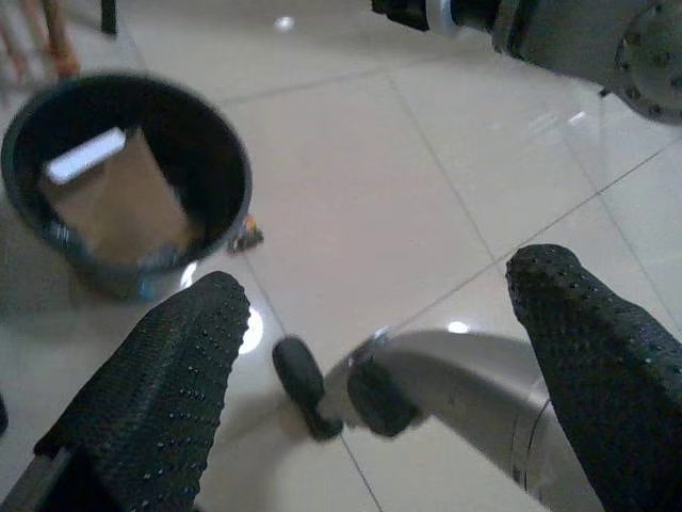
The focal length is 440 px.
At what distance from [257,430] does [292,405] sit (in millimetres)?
67

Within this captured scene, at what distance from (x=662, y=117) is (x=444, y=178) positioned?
2.745 feet

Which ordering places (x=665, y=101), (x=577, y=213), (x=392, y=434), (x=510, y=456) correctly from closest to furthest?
(x=665, y=101)
(x=510, y=456)
(x=392, y=434)
(x=577, y=213)

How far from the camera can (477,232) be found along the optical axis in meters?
0.995

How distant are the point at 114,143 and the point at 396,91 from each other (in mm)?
672

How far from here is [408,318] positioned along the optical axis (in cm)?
84.4

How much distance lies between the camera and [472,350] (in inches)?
13.12

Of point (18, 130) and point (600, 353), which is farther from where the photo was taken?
point (18, 130)

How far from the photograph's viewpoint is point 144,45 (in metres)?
0.786

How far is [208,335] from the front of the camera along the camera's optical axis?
0.262 feet

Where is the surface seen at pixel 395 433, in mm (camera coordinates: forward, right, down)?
(423, 49, 173)

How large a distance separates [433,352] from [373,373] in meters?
0.087

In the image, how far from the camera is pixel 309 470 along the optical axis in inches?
26.87

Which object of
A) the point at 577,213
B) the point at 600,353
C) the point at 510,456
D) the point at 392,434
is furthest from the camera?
the point at 577,213

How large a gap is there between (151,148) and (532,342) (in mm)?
647

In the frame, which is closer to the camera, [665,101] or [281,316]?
[665,101]

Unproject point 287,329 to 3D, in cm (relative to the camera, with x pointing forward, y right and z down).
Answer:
(73.8, -9.9, 12.4)

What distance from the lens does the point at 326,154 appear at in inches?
34.74

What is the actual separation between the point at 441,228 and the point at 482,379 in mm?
669

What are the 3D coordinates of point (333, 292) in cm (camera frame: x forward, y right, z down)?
(79.5, -2.2, 6.7)

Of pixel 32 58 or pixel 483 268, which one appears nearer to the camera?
pixel 32 58

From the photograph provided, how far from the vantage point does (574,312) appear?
78 mm

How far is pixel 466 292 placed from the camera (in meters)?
0.926
